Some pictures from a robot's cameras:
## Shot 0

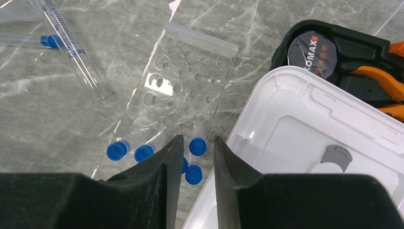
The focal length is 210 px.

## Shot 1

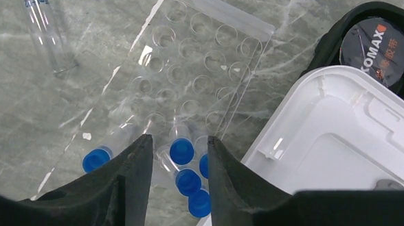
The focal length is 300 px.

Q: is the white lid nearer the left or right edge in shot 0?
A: Right
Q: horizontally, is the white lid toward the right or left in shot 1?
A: Right
